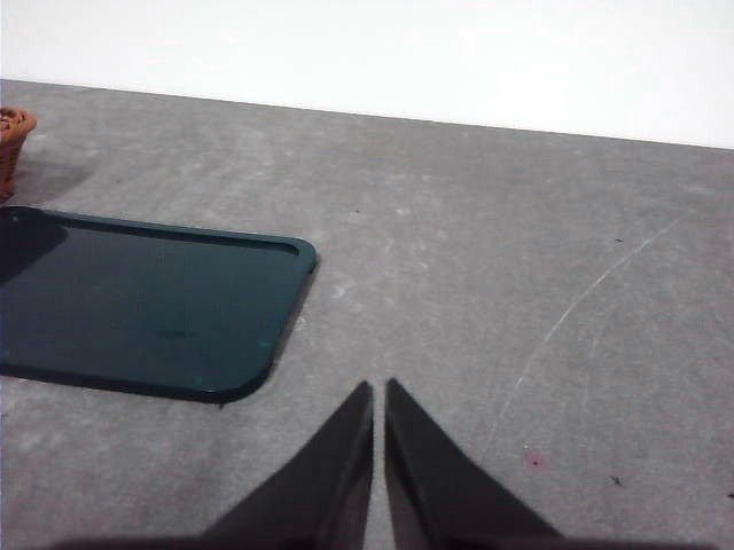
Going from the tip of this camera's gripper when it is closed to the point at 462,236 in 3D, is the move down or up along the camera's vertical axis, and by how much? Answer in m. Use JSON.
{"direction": "up", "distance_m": 0.061}

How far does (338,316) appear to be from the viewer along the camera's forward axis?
334 mm

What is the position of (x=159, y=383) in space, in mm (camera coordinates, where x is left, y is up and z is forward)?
(113, -57, 271)

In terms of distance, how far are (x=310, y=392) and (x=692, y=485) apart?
7.48 inches

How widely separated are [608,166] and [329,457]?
0.591 meters

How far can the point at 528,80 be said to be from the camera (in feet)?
2.148

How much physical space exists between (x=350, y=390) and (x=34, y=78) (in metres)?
0.740

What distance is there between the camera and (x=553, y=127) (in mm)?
681

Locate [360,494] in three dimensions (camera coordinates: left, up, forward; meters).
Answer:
(0.003, -0.042, 0.097)

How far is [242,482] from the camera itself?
23.1 centimetres

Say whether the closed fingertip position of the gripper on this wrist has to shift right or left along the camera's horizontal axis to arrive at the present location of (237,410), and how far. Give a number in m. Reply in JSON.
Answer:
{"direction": "left", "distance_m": 0.072}

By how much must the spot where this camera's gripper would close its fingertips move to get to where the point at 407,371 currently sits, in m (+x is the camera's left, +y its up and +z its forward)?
(-0.017, -0.027, 0.172)

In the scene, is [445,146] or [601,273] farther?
[445,146]

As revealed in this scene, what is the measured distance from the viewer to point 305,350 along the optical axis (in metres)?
0.306

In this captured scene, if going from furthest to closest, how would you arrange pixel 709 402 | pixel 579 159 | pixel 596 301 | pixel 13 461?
pixel 579 159 → pixel 596 301 → pixel 709 402 → pixel 13 461

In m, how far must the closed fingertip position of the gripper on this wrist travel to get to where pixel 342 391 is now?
0.162

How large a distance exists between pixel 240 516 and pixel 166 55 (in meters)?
0.751

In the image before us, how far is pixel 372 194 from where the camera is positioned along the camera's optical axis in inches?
19.41

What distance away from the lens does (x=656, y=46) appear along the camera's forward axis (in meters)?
0.617

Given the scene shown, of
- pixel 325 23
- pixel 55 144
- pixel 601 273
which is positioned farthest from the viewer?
pixel 325 23

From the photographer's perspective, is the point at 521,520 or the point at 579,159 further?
the point at 579,159

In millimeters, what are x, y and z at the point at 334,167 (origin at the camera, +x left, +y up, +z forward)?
(44, 111, 542)

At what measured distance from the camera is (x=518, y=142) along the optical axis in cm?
64.1

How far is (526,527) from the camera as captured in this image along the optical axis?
0.221 feet

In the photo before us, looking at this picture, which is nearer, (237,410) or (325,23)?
(237,410)

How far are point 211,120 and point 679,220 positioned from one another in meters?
0.529

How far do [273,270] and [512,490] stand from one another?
21.3 centimetres
